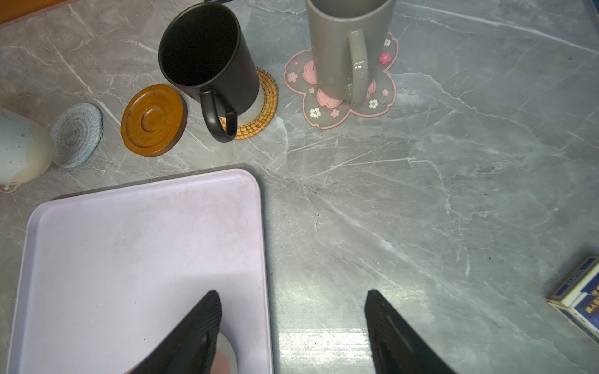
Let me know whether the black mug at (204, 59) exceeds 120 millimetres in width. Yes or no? no
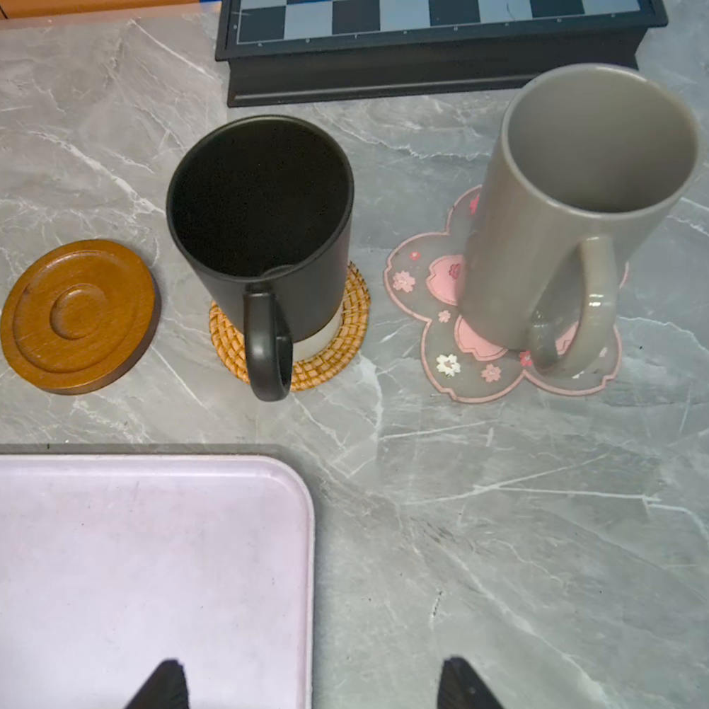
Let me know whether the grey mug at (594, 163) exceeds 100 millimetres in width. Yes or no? no
